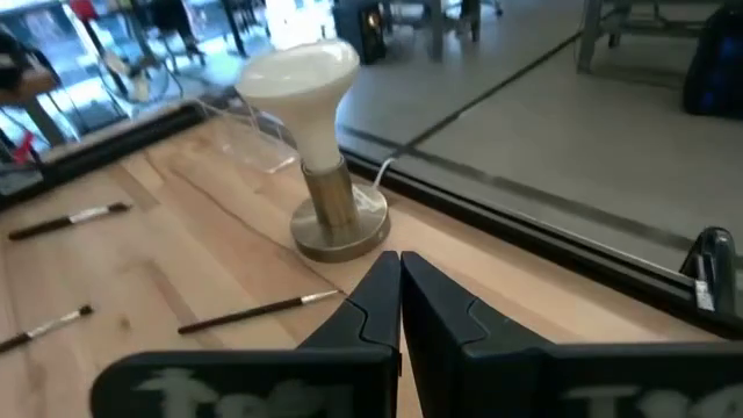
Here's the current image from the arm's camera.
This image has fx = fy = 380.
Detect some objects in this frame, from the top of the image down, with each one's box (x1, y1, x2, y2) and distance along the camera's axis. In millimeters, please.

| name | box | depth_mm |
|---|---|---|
| black computer tower | [333, 2, 385, 64] | 3162 |
| lamp with metal base | [236, 41, 390, 262] | 252 |
| clear plastic tray | [215, 106, 298, 173] | 601 |
| black paintbrush | [8, 202, 130, 240] | 471 |
| black paintbrush | [178, 290, 339, 334] | 314 |
| black paintbrush | [0, 304, 93, 353] | 327 |

